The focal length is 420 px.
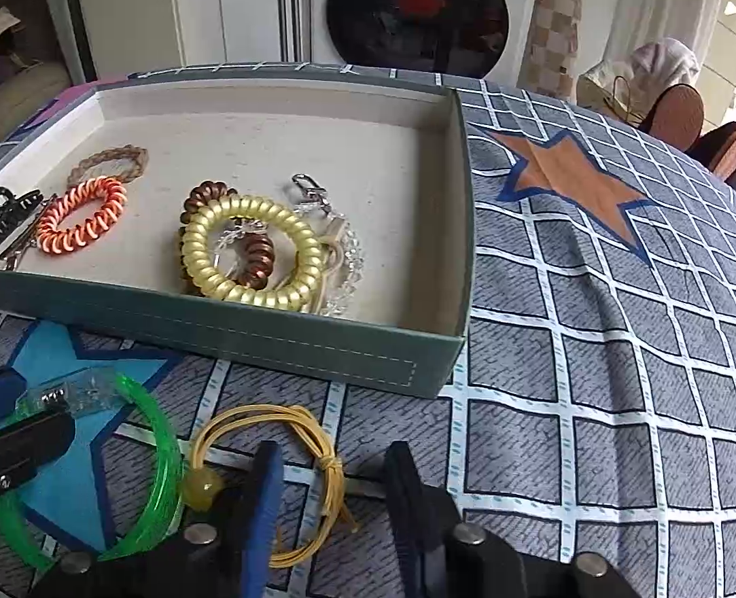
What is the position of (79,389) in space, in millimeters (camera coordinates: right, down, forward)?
(-102, 30, 120)

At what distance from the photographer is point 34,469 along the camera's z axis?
90mm

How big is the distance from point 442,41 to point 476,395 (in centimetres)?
115.5

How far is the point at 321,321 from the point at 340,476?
0.154 ft

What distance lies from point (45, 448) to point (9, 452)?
0.64 inches

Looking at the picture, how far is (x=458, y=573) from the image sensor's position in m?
0.066

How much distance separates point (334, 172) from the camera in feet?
0.743

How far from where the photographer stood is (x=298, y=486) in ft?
0.382

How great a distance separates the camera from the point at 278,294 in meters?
0.148

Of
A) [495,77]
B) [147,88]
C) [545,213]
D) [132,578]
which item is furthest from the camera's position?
[495,77]

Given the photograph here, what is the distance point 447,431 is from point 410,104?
0.717ft

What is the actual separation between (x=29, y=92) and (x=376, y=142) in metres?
1.005

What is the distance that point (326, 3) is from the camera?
3.075 feet

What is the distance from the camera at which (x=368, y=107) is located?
0.268 m

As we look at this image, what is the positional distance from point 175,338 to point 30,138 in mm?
231

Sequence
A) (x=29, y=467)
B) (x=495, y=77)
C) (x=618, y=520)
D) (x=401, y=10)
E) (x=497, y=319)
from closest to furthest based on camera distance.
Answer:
(x=29, y=467), (x=618, y=520), (x=497, y=319), (x=401, y=10), (x=495, y=77)

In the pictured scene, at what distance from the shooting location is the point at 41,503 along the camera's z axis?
99mm

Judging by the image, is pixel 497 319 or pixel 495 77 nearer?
pixel 497 319

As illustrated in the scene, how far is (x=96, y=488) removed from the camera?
0.107m

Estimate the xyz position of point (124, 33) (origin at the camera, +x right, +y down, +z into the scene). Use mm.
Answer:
(-556, -671, 734)

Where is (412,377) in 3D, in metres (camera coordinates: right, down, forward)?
(0.014, 0.025, 0.130)

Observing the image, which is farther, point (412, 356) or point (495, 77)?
point (495, 77)
